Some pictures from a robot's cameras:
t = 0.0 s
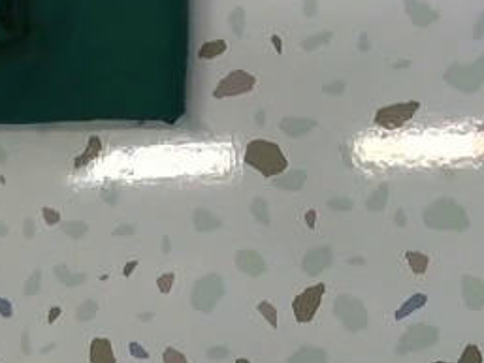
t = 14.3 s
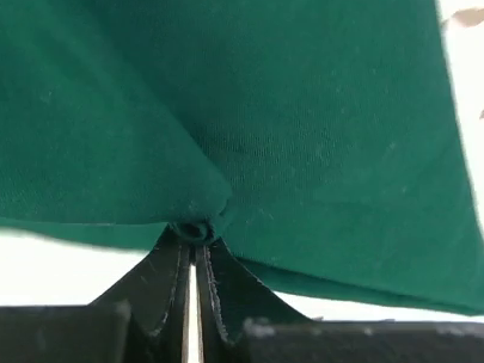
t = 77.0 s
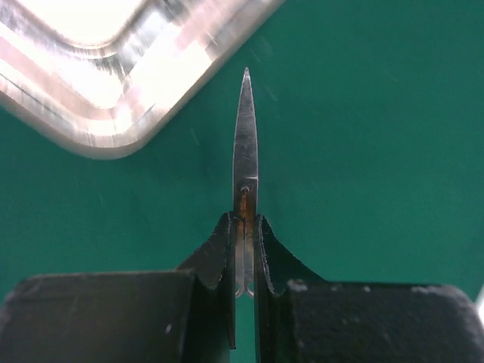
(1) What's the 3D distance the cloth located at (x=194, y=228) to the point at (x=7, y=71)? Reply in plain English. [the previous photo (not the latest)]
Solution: They're about 11 cm apart.
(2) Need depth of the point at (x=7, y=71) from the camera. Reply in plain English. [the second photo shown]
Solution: About 17 cm from the camera.
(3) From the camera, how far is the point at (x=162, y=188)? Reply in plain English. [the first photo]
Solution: About 37 cm.
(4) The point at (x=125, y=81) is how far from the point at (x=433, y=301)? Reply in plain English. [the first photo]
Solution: approx 18 cm
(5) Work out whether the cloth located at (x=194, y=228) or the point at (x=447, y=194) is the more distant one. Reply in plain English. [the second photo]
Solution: The point at (x=447, y=194), by depth.
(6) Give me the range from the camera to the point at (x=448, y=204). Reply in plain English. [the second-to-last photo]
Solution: 24 cm or so.
